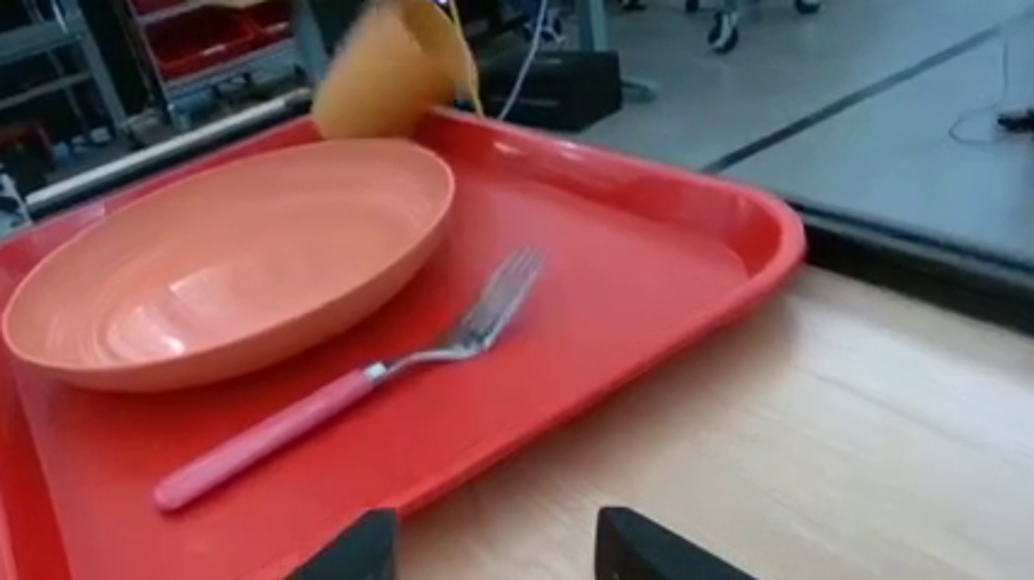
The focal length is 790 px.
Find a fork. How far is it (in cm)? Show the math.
Location: (476, 328)
Edges: (177, 509), (535, 280)
Apparent span = sqrt((535 - 177)^2 + (509 - 280)^2) = 425 px
Actual span: about 18.2 cm
Distance from the camera = focal length * actual span / apparent span = 790 * 18.2 / 425 = 33.8 cm
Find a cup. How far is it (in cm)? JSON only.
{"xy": [401, 69], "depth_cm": 54.7}
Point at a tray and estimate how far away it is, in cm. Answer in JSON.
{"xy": [671, 246], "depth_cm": 37.6}
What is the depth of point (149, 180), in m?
0.584
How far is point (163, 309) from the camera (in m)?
0.439
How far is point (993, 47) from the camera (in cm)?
267.4
